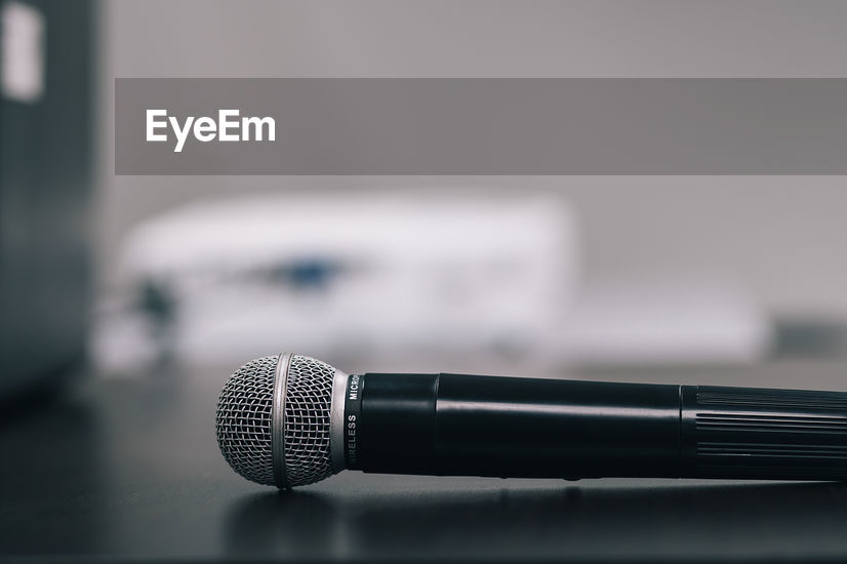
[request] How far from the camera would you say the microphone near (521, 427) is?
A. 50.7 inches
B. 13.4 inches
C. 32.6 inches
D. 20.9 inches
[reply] D. 20.9 inches
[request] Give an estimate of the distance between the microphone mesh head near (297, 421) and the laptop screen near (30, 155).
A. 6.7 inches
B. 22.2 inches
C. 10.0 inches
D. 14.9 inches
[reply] C. 10.0 inches
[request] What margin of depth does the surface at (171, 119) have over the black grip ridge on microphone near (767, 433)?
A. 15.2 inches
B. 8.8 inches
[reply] B. 8.8 inches
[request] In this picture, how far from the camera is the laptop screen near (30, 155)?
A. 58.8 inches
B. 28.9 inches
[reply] B. 28.9 inches
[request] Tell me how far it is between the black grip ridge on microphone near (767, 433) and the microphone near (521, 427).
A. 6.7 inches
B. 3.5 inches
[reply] B. 3.5 inches
